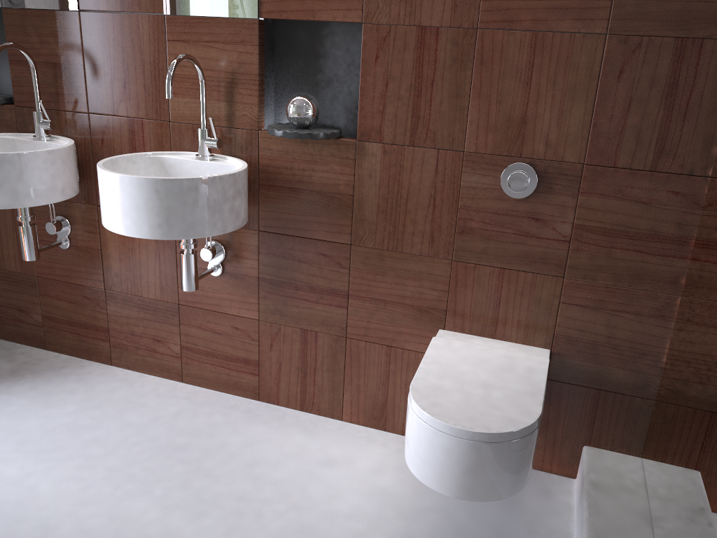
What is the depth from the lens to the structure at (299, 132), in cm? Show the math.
Opposite edges: (267, 129), (341, 133)
Real span across the view ≈ 22.0 cm
Span in the image = √((341 - 267)² + (133 - 129)²) = 74 px
Focal length ≈ 620 px
Depth = focal length · real span / span in the image = 620 · 22.0 / 74 = 184.3 cm
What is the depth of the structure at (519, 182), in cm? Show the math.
Opposite edges: (500, 180), (537, 180)
Real span across the view ≈ 10.0 cm
Span in the image = 537 - 500 = 37 px
Depth = focal length · real span / span in the image = 620 · 10.0 / 37 = 167.6 cm
